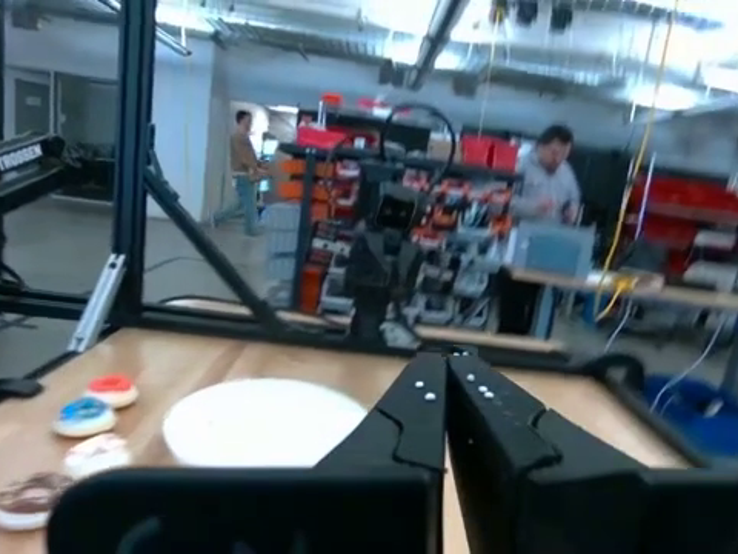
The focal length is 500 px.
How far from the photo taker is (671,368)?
3177 mm

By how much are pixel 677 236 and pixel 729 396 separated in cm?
123.1

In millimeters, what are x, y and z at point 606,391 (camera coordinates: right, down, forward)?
(350, 169, 711)

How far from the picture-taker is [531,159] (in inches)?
105.53

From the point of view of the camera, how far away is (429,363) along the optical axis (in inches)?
3.75

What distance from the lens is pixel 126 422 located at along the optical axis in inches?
19.15

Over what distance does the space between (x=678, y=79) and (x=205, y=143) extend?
3775 millimetres

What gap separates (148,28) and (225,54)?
3.78 m

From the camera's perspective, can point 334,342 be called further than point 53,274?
No

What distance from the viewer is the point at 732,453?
221.5 centimetres

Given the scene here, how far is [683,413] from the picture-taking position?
2.24 meters

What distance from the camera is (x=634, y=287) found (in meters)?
2.16

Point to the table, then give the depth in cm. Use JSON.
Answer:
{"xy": [239, 359], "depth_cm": 67.2}

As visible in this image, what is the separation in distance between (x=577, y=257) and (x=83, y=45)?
405.9cm

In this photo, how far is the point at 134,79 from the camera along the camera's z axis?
68.9 centimetres

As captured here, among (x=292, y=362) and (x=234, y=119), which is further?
(x=234, y=119)

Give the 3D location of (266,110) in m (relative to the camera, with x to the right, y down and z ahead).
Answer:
(-0.826, -1.355, 4.092)

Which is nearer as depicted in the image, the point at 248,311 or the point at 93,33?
the point at 248,311
